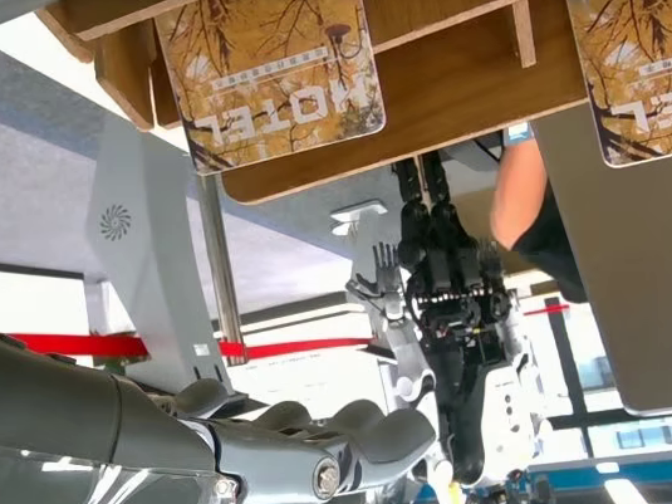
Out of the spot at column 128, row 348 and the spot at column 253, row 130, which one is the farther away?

The spot at column 128, row 348

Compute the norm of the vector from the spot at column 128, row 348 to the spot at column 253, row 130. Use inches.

48.7 inches

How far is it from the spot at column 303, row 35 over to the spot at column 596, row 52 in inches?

3.0 inches

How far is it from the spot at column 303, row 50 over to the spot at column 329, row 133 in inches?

0.9 inches

